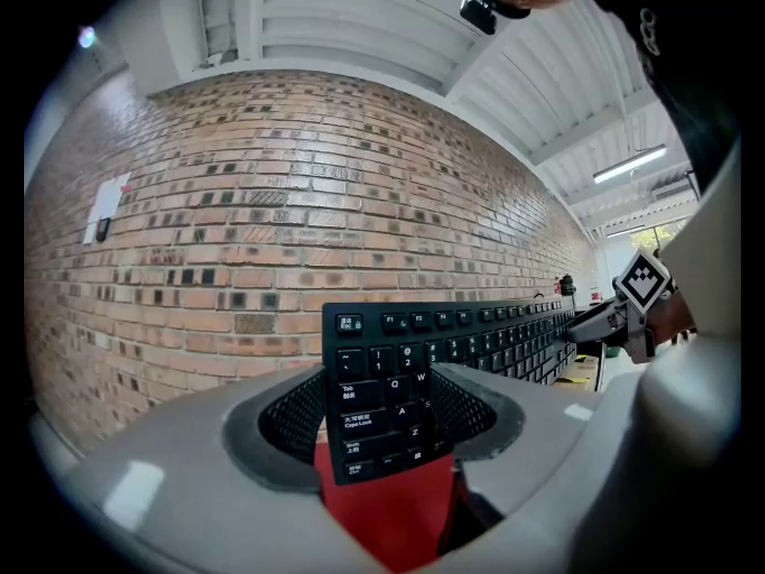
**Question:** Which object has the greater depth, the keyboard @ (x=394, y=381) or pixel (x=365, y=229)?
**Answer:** The more distant is pixel (x=365, y=229).

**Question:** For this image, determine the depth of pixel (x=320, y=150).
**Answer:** Looks like 49.9 centimeters.

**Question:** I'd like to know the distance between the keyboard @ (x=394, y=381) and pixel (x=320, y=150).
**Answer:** approx 70.9 centimeters

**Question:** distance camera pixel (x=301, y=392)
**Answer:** 6.3 centimeters or so.

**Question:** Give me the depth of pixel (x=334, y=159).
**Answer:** It's 51.4 centimeters away.

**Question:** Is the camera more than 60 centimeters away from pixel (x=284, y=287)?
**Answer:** No

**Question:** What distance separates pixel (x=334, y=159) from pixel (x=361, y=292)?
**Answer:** Straight line: 47.8 centimeters.

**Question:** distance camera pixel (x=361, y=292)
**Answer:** It's 49.1 centimeters away.

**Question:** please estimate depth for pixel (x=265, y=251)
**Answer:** I'd say 40.8 centimeters.

